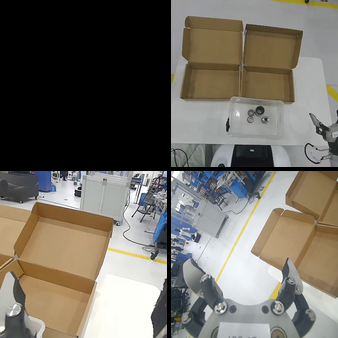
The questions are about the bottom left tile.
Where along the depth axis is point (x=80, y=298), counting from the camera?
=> Approx. 51.0 cm.
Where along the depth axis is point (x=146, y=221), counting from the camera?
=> Approx. 356.8 cm.
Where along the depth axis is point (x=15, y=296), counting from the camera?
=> Approx. 9.3 cm.
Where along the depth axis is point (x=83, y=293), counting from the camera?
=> Approx. 53.1 cm.
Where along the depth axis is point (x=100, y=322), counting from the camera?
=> Approx. 44.0 cm.
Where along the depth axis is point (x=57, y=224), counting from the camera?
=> Approx. 60.4 cm.
